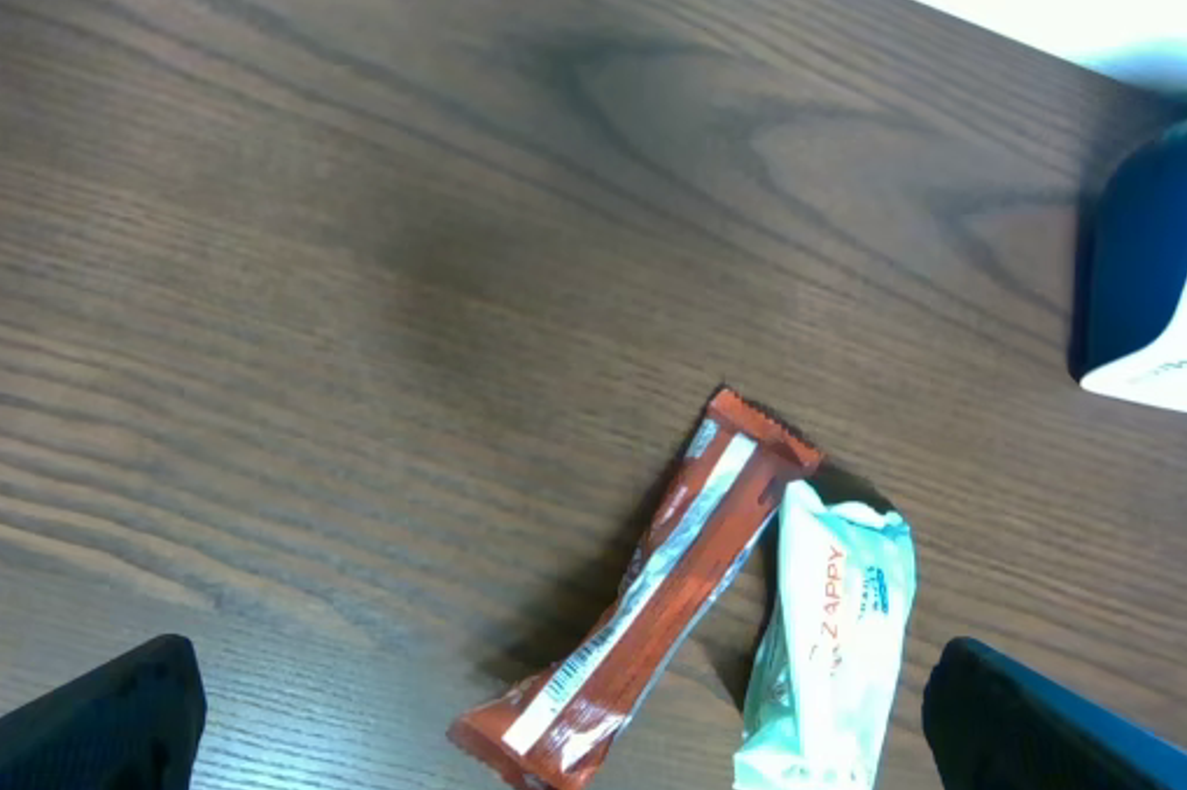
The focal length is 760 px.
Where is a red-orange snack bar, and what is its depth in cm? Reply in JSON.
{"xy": [539, 735], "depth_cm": 25.6}
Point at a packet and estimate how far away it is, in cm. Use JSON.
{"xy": [824, 679], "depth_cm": 26.5}
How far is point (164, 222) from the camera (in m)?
0.29
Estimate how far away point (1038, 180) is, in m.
0.37
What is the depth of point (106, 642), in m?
0.27
